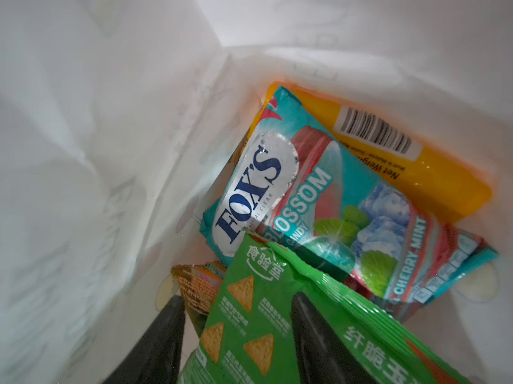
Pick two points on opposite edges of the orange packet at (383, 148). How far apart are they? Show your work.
Actual size ≈ 12.4 cm
Edges: (283, 85), (479, 208)
Size in the image = √((479 - 283)² + (208 - 85)²) = 231 px
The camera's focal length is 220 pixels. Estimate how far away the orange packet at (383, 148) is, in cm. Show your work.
Depth = focal length · actual size / size in the image = 220 · 12.4 / 231 = 11.8 cm
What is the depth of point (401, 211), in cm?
11.3
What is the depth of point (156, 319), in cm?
7.8
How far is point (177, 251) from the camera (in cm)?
16.2
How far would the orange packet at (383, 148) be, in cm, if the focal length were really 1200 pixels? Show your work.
Depth = focal length · actual size / size in the image = 1200 · 12.4 / 231 = 64.4 cm
